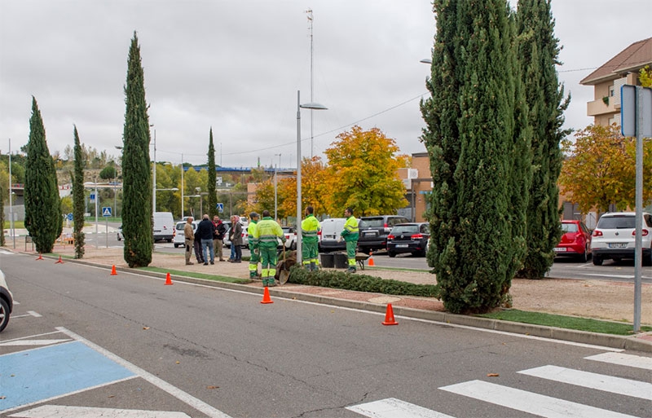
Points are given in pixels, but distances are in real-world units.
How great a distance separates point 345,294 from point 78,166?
2241 centimetres

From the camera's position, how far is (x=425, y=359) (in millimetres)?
7141

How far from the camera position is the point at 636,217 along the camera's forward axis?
7836 millimetres

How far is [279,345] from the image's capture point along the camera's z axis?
8.17 m

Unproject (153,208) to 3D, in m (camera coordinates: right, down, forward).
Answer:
(-12.04, -0.06, 40.88)

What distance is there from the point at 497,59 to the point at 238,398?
667 centimetres

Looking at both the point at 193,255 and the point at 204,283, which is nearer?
the point at 204,283

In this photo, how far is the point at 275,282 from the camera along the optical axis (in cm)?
1553

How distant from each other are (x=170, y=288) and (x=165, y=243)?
3591cm

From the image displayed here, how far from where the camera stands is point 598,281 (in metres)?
14.5

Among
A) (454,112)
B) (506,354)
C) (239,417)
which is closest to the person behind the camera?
(239,417)

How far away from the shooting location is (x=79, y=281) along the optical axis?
60.9 feet

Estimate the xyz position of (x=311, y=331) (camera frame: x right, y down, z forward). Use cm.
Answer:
(-22, 192, 918)

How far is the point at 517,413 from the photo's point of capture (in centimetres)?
506

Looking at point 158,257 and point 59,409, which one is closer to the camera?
point 59,409

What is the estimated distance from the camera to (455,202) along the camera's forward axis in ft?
31.6

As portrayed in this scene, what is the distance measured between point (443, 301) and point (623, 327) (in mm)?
2843

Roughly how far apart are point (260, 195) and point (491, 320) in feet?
182

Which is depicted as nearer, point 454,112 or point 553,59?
point 454,112

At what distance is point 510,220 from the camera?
373 inches

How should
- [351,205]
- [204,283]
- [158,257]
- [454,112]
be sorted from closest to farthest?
[454,112] → [204,283] → [158,257] → [351,205]

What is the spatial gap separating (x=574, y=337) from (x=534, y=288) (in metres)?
5.46

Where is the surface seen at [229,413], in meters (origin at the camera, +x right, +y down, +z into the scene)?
(-0.86, 1.83, 5.24)
